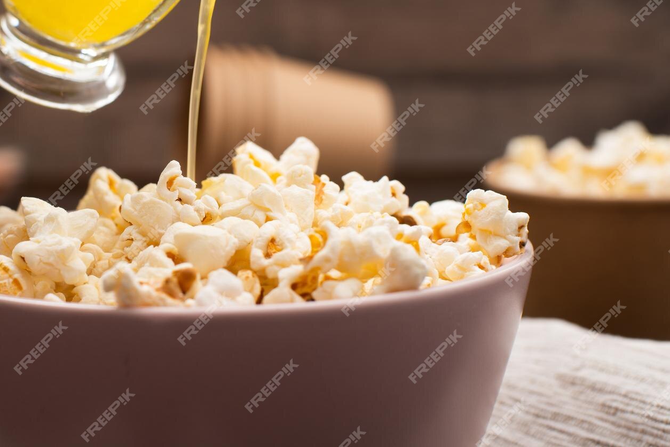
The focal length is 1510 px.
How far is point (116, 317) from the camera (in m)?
0.318
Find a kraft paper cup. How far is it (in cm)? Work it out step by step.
Location: (290, 110)
Opposite edges: (183, 103), (388, 125)
Apparent size = sqrt((388 - 183)^2 + (125 - 103)^2) = 206 px
Physical size: about 9.1 cm
Distance = focal length * physical size / apparent size = 1510 * 9.1 / 206 = 66.7 cm
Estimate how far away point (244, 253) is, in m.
0.341
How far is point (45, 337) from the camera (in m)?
0.323
